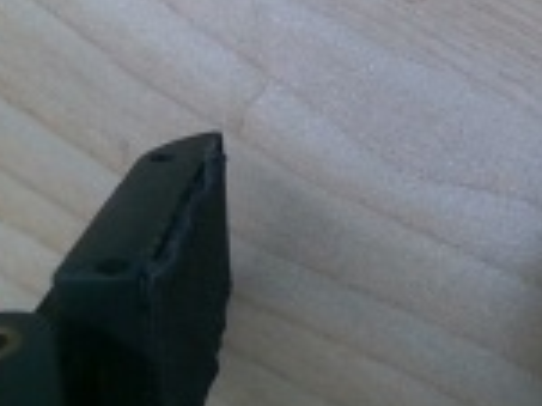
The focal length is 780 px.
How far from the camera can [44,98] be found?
12.2cm

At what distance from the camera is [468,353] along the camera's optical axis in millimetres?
107

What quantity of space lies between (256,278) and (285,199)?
0.040ft

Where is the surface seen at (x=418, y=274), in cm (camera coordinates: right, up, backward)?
(2.1, -1.0, -11.0)

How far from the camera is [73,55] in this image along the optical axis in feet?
0.408

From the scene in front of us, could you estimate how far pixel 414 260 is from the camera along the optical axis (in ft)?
0.364

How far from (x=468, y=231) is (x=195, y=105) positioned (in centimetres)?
4.5

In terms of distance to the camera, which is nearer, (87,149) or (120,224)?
(120,224)

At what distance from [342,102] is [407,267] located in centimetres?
2.7

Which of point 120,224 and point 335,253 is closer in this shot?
point 120,224

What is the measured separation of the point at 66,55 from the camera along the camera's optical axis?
0.124m

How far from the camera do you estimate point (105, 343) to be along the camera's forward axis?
0.068 metres

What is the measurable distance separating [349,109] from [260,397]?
0.143 feet

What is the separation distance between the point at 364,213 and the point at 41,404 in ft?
0.205

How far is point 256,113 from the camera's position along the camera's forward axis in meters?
0.119

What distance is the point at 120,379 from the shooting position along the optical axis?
6.9 centimetres

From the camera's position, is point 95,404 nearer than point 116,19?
Yes

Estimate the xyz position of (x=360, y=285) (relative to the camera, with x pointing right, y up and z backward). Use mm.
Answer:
(13, -11, -110)

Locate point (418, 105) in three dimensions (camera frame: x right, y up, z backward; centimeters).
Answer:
(2.3, 1.5, -11.8)

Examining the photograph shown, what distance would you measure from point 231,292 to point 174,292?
0.040 metres

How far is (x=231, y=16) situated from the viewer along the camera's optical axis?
0.410 ft
